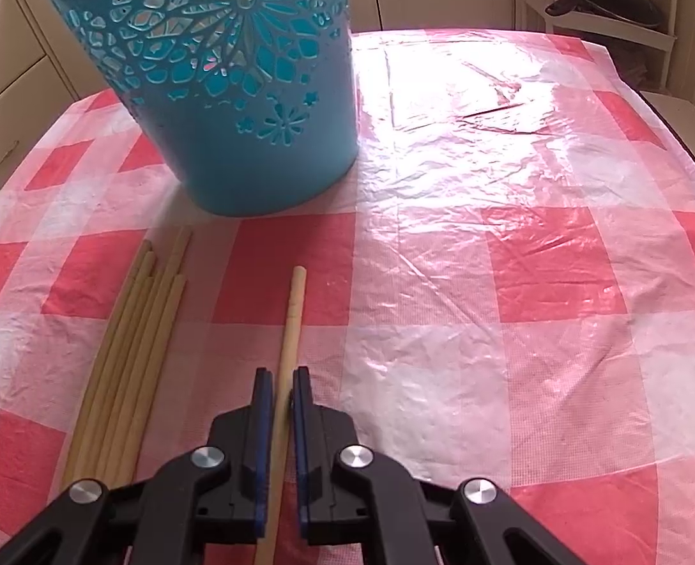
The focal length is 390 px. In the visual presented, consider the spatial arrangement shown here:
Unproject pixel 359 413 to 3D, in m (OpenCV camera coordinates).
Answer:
(0.005, 0.041, 0.120)

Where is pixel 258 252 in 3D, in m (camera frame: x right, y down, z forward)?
(-0.038, -0.013, 0.166)

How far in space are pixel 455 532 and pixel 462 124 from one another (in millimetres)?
196

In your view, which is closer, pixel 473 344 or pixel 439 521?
pixel 439 521

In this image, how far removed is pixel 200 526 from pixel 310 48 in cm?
14.9

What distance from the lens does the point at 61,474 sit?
110 mm

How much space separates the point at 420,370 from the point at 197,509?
0.084 meters

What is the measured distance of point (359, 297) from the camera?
0.146 meters

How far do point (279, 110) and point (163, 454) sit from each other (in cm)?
13.4

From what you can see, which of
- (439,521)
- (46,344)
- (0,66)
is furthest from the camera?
(0,66)

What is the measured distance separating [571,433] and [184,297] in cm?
15.6

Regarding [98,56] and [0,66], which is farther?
[0,66]

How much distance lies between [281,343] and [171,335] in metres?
0.047

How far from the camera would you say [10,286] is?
0.579 ft

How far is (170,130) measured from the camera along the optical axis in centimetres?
13.6

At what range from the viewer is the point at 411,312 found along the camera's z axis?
14.0cm

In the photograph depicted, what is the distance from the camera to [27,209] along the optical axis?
0.220 metres

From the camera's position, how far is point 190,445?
0.118 metres

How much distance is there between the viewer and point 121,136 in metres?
0.254

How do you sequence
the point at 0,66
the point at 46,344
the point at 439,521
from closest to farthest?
the point at 439,521, the point at 46,344, the point at 0,66

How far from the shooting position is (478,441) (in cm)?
10.9

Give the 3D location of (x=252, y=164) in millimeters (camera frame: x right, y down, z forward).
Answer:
(-39, -49, 154)

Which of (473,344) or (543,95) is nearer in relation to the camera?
(473,344)
